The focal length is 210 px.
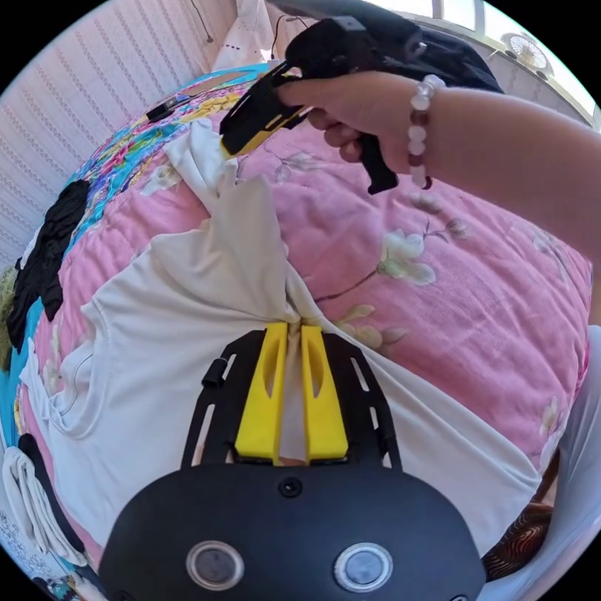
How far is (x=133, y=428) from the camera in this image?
6.03 inches

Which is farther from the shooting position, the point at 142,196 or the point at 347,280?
the point at 142,196

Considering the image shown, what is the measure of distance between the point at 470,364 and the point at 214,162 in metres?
0.40

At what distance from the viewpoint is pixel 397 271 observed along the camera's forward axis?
0.17 meters

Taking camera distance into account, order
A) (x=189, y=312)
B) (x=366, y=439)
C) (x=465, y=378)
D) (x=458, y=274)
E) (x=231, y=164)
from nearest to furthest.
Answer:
(x=366, y=439)
(x=465, y=378)
(x=458, y=274)
(x=189, y=312)
(x=231, y=164)

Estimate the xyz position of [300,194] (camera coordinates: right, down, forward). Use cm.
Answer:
(0.0, -12.2, 22.4)

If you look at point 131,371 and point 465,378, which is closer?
point 465,378

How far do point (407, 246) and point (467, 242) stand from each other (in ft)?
0.25

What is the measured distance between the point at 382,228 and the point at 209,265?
0.18m

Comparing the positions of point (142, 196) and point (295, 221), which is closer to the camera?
point (295, 221)

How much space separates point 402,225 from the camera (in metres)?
0.19

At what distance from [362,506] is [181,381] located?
186 millimetres

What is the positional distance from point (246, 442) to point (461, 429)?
165 millimetres

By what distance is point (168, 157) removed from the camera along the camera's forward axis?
31.8 cm

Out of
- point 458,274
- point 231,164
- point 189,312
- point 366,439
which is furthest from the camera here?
point 231,164

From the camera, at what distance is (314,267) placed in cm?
18.7

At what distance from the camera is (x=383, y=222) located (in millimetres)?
196

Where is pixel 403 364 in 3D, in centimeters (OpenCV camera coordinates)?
(8.0, 4.8, 14.5)

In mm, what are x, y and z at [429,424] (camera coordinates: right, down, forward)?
(98, 90, 120)

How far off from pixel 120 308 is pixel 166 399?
0.431 ft

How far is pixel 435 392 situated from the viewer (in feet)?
0.42

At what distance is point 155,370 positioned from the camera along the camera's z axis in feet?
0.57

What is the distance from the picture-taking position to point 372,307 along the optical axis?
0.16m
